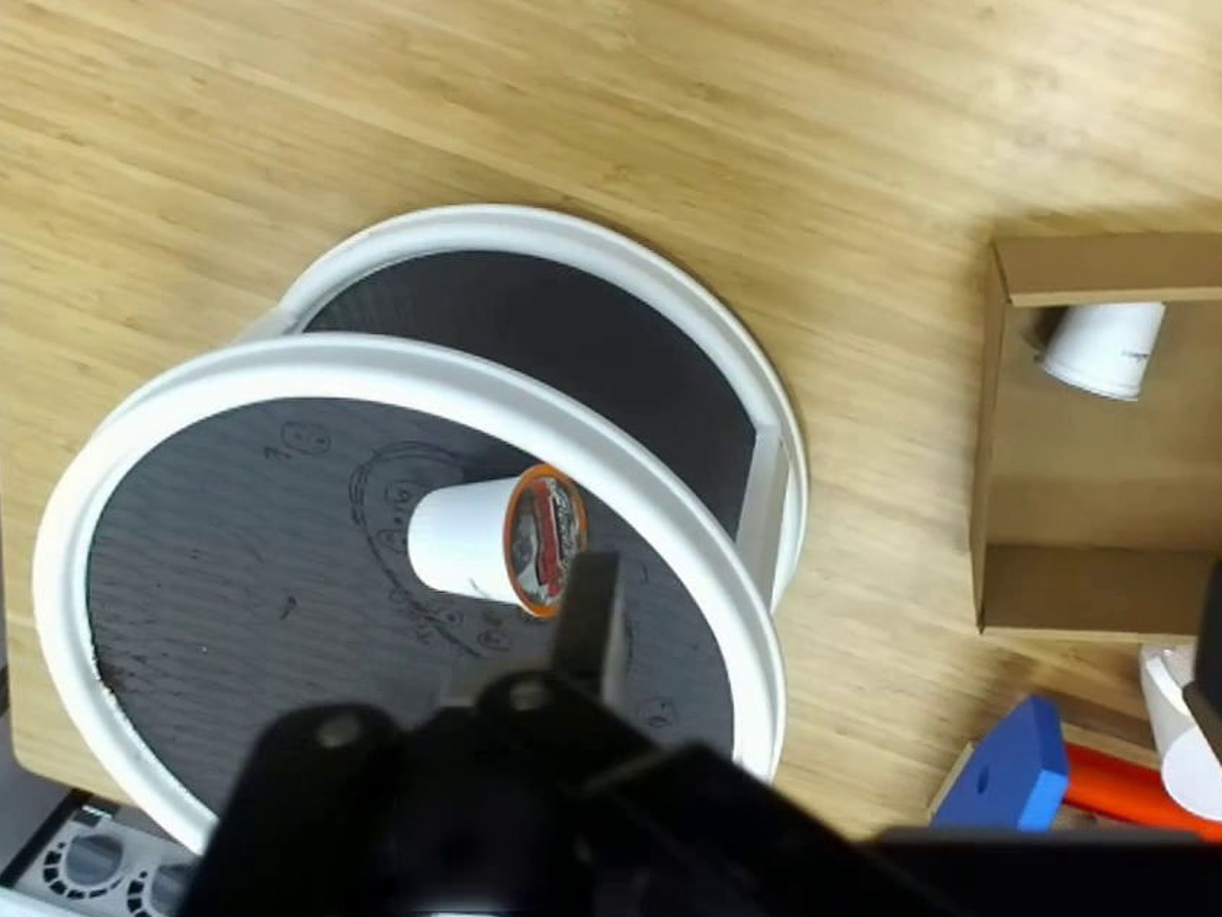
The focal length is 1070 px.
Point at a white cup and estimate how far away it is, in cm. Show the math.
Location: (1106, 352)
Opposite edges: (1058, 326), (1148, 354)
Size in the image = √((1148 - 1058)² + (354 - 326)²) = 94 px
Physical size ≈ 3.9 cm
Distance from the camera = focal length · physical size / size in the image = 1070 · 3.9 / 94 = 44.4 cm
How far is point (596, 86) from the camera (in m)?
0.471
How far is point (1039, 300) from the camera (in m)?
0.417
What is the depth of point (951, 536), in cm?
56.0
